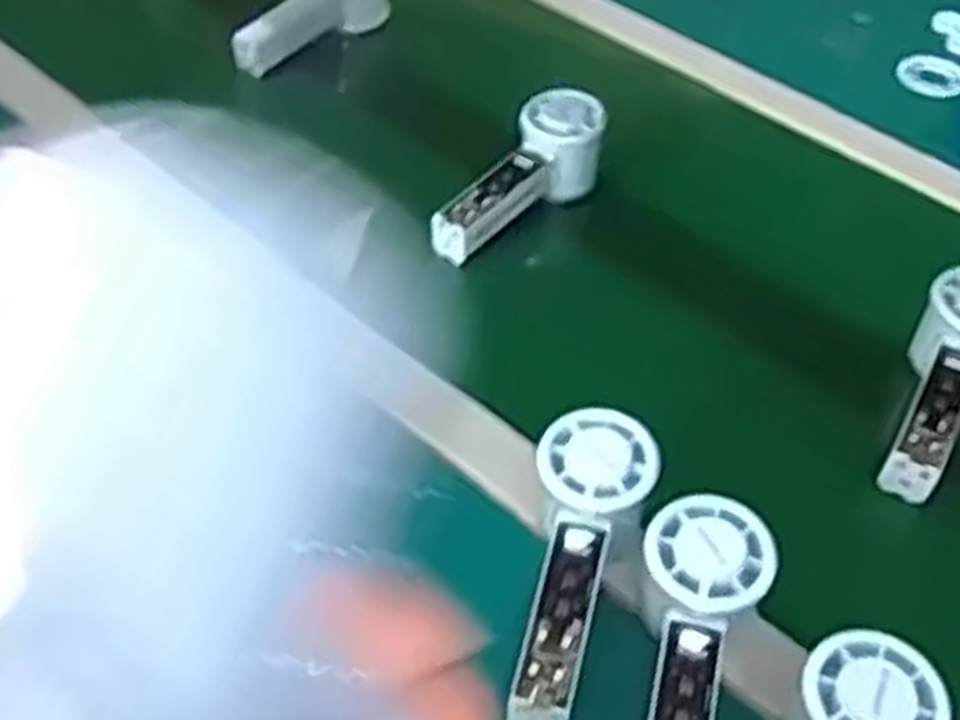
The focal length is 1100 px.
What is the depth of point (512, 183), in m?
0.739
